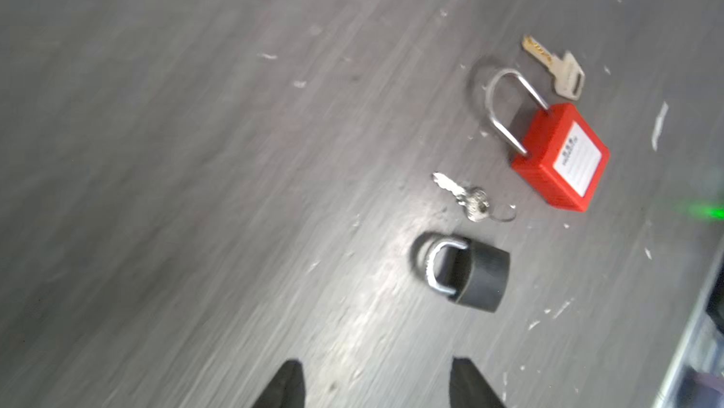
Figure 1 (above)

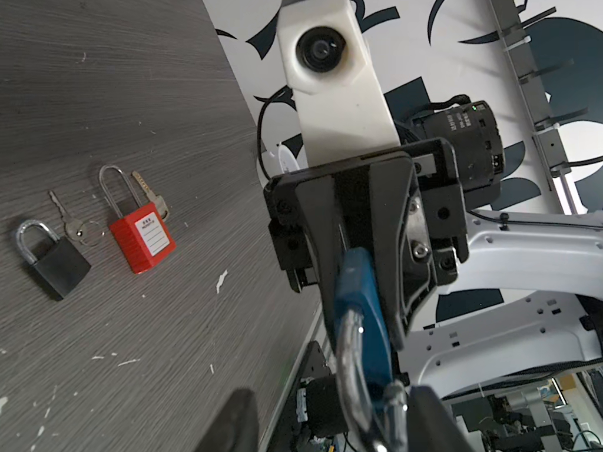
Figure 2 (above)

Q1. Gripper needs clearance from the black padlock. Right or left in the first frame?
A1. left

